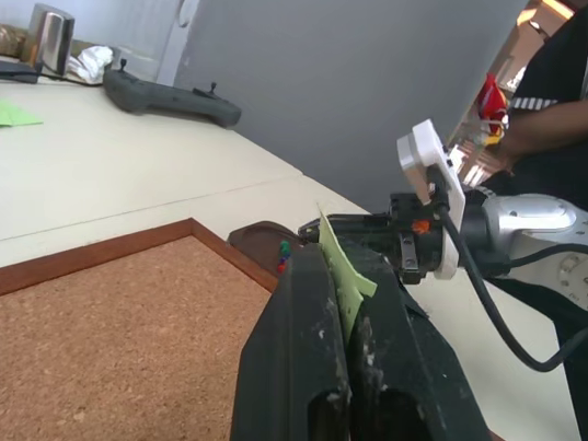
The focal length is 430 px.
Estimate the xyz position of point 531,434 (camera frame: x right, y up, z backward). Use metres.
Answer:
(0.171, -0.155, -0.306)

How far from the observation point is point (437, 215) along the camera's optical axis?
0.925 ft

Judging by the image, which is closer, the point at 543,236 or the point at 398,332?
the point at 398,332

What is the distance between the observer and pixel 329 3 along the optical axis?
830 mm

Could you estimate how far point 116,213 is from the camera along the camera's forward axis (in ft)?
1.15

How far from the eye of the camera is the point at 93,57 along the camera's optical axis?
2.165ft

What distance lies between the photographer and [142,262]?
286 mm

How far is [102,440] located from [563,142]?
0.94 meters

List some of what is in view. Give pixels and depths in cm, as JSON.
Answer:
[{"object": "note", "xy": [342, 279], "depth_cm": 7.6}]

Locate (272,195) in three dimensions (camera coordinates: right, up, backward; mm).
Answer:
(-27, 32, -545)

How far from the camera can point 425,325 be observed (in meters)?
0.07

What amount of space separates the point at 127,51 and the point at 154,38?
157 millimetres

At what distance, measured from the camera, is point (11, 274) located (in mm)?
227

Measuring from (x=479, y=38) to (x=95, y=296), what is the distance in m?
0.87

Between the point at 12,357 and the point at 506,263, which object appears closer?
the point at 12,357

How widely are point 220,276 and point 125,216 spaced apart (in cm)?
10.5

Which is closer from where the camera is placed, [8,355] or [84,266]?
[8,355]

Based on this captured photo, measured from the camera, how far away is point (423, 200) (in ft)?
0.93
